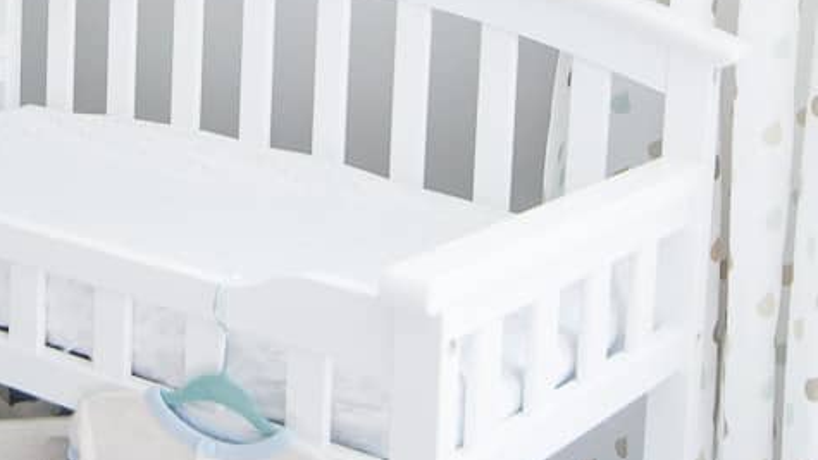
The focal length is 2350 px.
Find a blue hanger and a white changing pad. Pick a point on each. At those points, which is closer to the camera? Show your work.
Blue hanger: pixel (221, 388), depth ≈ 205.0 cm
White changing pad: pixel (167, 224), depth ≈ 238.6 cm
Depths: 205.0 < 238.6
Closer to the camera: blue hanger
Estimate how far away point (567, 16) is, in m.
2.400
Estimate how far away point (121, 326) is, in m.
2.127
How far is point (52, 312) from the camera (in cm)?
221.3
